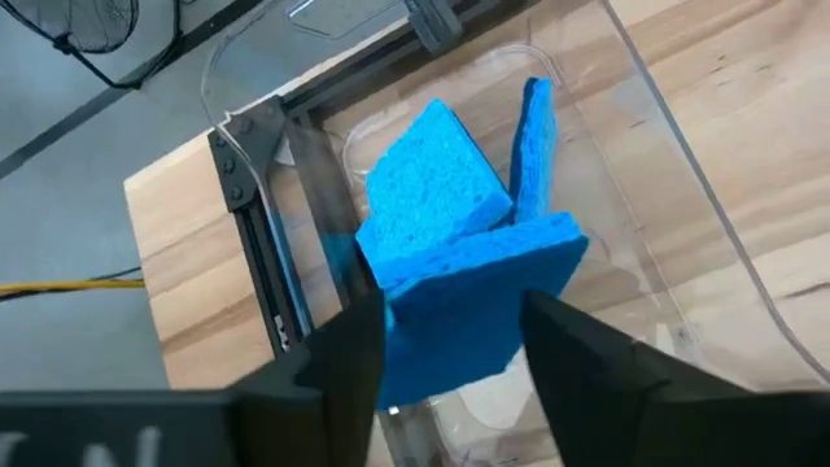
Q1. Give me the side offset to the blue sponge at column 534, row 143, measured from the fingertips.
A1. Right 0.039 m.

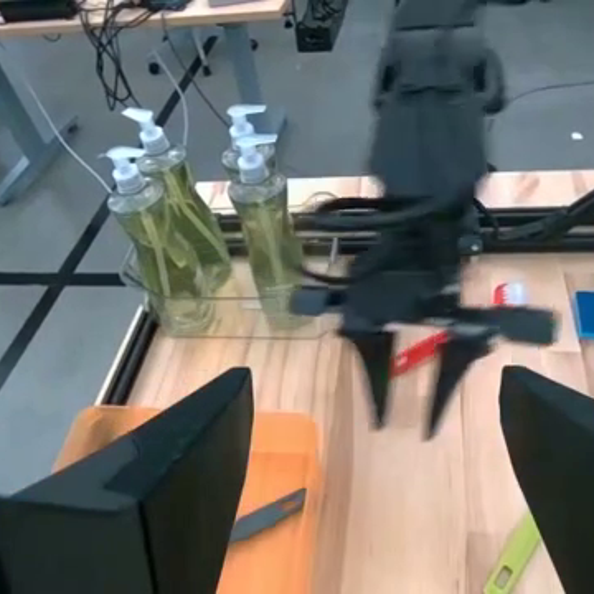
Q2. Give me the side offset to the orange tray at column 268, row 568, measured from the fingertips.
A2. Left 0.071 m.

